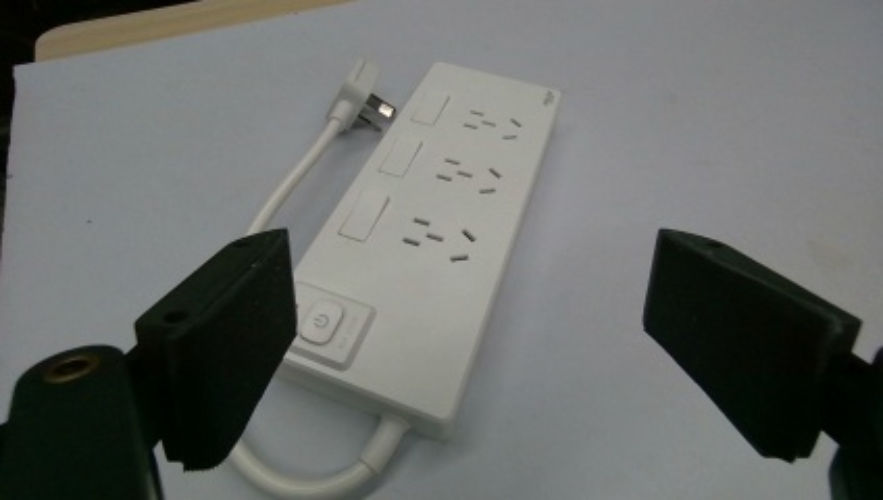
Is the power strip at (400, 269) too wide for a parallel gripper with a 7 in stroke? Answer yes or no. No.
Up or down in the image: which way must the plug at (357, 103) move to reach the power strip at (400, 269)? down
